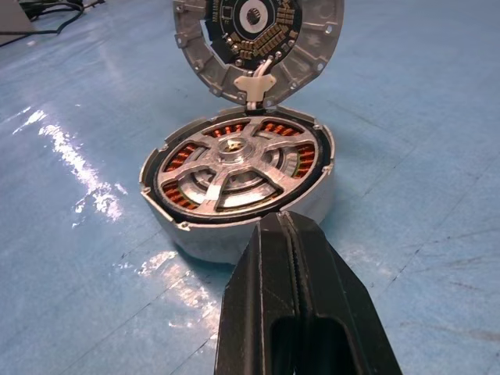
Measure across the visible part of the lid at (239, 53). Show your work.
Real span ~ 8.6 cm
Opposite edges: (184, 53), (332, 53)
Apparent span = 332 - 184 = 148 px
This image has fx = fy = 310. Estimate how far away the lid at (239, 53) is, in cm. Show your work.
Distance = focal length * real span / apparent span = 310 * 8.6 / 148 = 18.0 cm
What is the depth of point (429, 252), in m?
0.13
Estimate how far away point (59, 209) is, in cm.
20.7
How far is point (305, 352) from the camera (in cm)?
6.2
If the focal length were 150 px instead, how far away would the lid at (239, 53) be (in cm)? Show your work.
Distance = focal length * real span / apparent span = 150 * 8.6 / 148 = 8.7 cm
